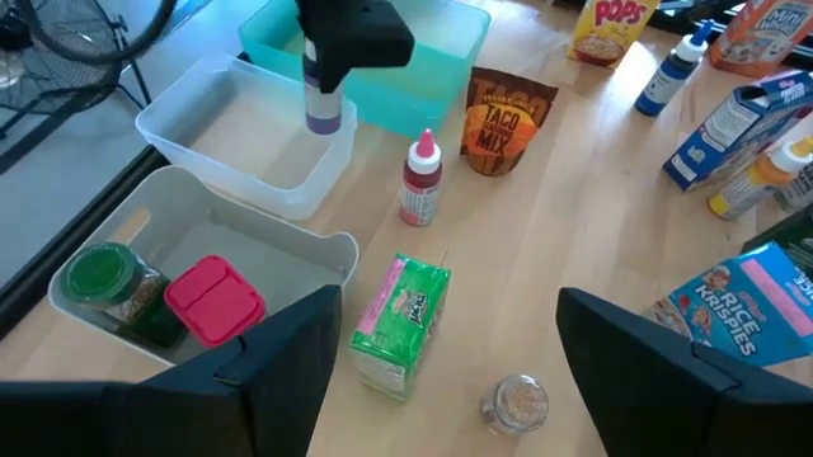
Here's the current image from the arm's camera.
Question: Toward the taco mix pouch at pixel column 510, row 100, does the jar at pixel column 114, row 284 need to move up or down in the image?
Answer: up

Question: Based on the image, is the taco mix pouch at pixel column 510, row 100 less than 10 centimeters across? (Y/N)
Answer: Y

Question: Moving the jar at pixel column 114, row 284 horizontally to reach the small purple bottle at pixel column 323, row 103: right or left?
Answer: right

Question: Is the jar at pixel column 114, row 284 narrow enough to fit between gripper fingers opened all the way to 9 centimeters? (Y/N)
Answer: Y

